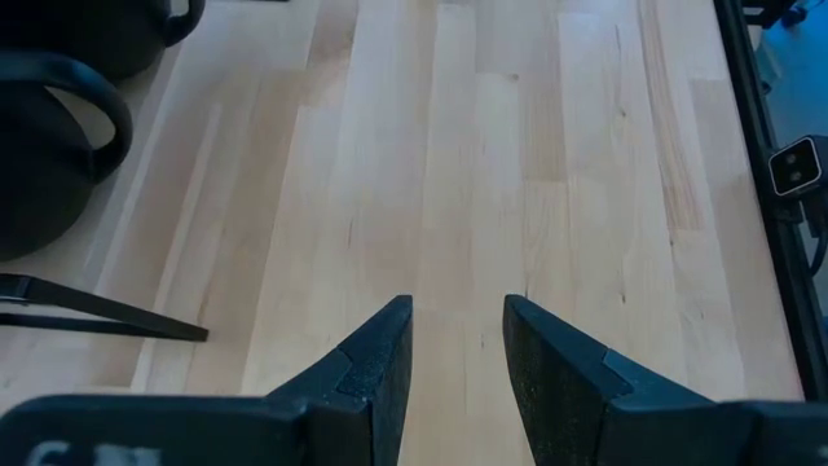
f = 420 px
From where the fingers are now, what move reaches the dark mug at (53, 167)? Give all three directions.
left: 19.1 cm, up: 1.8 cm, forward: 10.8 cm

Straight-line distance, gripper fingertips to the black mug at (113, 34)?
26.4 cm

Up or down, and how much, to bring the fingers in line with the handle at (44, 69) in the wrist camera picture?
up: 6.2 cm

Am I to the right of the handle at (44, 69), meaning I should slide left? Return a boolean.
true

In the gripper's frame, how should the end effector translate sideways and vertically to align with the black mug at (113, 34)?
left: 18.6 cm, up: 8.4 cm

